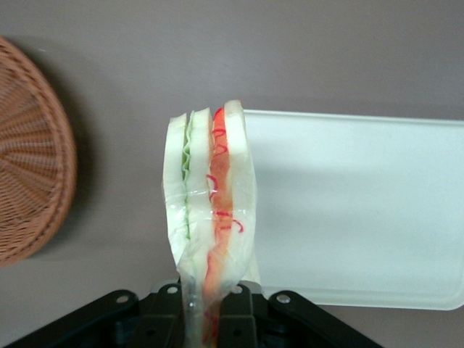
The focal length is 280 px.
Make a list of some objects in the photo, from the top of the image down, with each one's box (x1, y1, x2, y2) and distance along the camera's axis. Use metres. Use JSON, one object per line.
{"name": "brown wicker basket", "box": [0, 36, 76, 266], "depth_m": 0.354}
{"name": "white plastic tray", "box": [246, 110, 464, 310], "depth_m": 0.378}

